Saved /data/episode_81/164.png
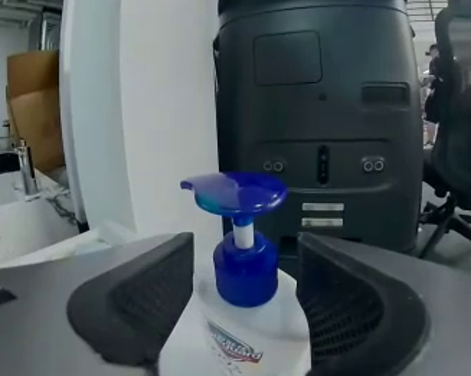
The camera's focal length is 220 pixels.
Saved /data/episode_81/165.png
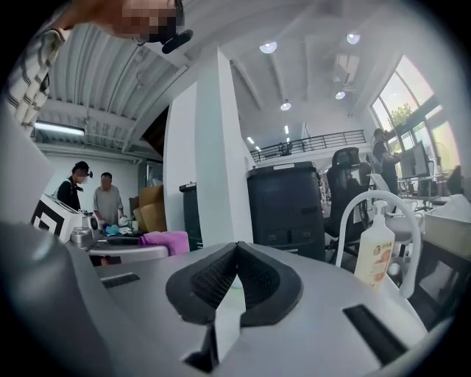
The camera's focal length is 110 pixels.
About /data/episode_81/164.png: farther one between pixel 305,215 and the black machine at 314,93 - pixel 305,215
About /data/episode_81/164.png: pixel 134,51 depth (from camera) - 26.5 cm
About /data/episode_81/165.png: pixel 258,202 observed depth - 72.8 cm
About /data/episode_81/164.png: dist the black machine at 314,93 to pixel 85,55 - 46.8 cm
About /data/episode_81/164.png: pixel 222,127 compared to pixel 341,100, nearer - pixel 341,100
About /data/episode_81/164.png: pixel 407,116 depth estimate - 39.4 cm
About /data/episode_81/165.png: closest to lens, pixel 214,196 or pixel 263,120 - pixel 214,196
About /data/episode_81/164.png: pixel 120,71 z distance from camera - 25.7 cm
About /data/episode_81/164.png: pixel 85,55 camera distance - 29.6 cm
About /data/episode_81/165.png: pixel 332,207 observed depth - 81.3 cm
